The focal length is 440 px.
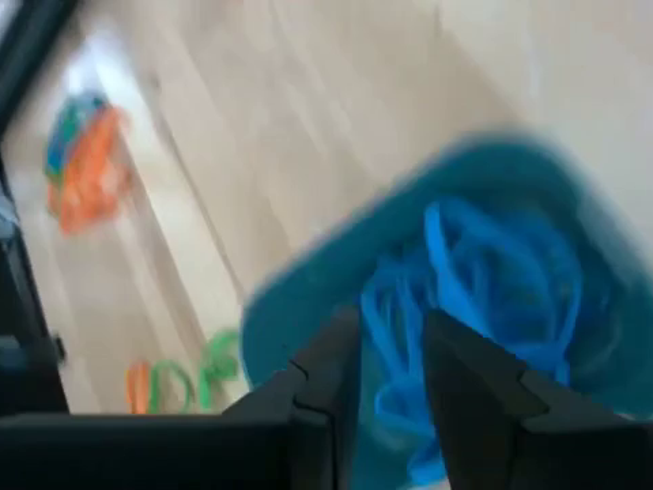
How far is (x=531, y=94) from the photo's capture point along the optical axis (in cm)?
19.4

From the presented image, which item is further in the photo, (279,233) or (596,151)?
(279,233)

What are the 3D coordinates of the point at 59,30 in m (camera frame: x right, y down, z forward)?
(-0.261, -0.209, 0.444)

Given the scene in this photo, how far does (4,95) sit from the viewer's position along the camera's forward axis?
1.576ft

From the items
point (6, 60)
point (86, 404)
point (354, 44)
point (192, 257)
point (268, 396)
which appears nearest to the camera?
point (268, 396)

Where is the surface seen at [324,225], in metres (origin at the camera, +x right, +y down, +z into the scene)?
(-0.001, -0.011, 0.254)

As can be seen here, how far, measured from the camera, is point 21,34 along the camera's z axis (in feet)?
1.513

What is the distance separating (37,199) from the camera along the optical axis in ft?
1.498

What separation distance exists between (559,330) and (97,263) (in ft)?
1.185

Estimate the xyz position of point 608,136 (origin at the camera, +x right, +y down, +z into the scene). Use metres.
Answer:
(0.117, -0.045, 0.175)

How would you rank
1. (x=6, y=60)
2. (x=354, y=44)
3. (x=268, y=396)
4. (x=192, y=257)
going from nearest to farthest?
(x=268, y=396)
(x=354, y=44)
(x=192, y=257)
(x=6, y=60)

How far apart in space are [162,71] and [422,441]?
32.4cm

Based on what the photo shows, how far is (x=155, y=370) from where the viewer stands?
33.1 cm

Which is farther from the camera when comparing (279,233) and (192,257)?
(192,257)

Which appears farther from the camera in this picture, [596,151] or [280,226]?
[280,226]

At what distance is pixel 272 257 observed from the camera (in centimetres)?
27.4

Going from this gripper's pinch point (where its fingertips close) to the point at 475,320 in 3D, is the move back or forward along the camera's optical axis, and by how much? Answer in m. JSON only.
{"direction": "forward", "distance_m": 0.058}

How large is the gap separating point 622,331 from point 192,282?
0.258m

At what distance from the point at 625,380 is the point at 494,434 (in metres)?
0.108

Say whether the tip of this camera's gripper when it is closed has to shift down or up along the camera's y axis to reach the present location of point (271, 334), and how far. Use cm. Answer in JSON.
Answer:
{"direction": "down", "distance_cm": 2.3}

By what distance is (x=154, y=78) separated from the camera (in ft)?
1.181

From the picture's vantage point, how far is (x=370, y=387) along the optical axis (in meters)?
0.222

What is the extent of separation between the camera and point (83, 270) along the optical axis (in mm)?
398

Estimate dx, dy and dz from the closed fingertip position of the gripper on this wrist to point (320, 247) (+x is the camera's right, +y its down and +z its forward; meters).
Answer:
(-0.019, -0.018, 0.072)

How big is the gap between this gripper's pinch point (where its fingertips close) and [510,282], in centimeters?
8.8

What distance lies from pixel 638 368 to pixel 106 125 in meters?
0.408

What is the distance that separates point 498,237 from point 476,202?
0.016 metres
